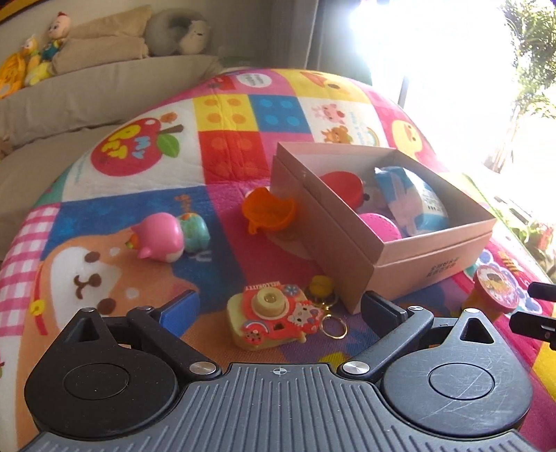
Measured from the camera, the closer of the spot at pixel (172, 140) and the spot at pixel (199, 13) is the spot at pixel (172, 140).
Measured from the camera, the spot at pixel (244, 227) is 264 mm away.
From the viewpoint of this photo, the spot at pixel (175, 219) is 208 mm away.
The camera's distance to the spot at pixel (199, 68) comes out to 891 mm.
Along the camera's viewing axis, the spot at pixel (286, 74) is 510 mm out.
